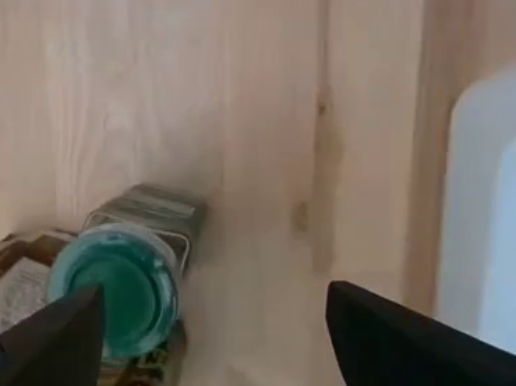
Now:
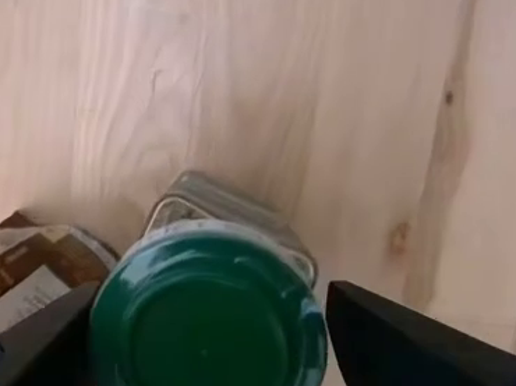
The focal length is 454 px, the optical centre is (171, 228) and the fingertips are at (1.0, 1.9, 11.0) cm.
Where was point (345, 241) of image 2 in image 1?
[260, 223]
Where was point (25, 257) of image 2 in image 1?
[10, 255]
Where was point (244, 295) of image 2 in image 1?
[122, 264]
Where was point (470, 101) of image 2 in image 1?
[338, 113]
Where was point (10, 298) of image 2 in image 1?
[3, 281]
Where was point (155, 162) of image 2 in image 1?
[114, 178]
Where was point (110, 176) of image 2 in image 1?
[82, 191]
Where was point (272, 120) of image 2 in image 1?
[194, 142]
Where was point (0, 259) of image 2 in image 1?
out of view
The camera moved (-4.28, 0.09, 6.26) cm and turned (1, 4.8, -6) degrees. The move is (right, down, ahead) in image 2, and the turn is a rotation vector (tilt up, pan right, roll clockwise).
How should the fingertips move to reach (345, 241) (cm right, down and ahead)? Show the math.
In image 1: (260, 223)
Lens distortion: small
Without the rotation = (260, 223) rotated by (-1, -4.8, 6) degrees = (221, 238)
Parallax in x = 221 - 345 = -124 px
Pixels from centre = 221 - 171 = 50 px
Depth = (focal length * move right - pixels from centre * move ahead) / parallax = (454 * (-4.28) - 50 * 6.26) / (-124) = (-1943.12 - 313) / (-124) = -2256.12 / (-124) = 18.2 cm
Right of the camera = (x - centre x) * depth / focal length = (345 - 171) * 18.2 / 454 = 7.0 cm
Down from the camera = (y - centre y) * depth / focal length = (241 - 228) * 18.2 / 454 = 0.5 cm
Offset = (right, down, depth) - fingertips = (7.0, 0.5, 18.2) - (1.0, 1.9, 11.0) = (6.0, -1.4, 7.2) cm
Between the fingers? no
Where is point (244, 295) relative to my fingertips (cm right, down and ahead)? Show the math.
In image 1: (122, 264)
Lens distortion: small
Without the rotation = (122, 264) rotated by (-1, -4.8, 6) degrees = (79, 265)
Parallax in x = 79 - 244 = -165 px
Pixels from centre = 79 - 171 = -92 px
Depth = (focal length * move right - pixels from centre * move ahead) / parallax = (454 * (-4.28) - (-92) * 6.26) / (-165) = (-1943.12 - (-575.92)) / (-165) = -1367.2 / (-165) = 8.3 cm
Right of the camera = (x - centre x) * depth / focal length = (244 - 171) * 8.3 / 454 = 1.3 cm
Down from the camera = (y - centre y) * depth / focal length = (295 - 228) * 8.3 / 454 = 1.2 cm
Offset = (right, down, depth) - fingertips = (1.3, 1.2, 8.3) - (1.0, 1.9, 11.0) = (0.3, -0.7, -2.7) cm
Between the fingers? maybe
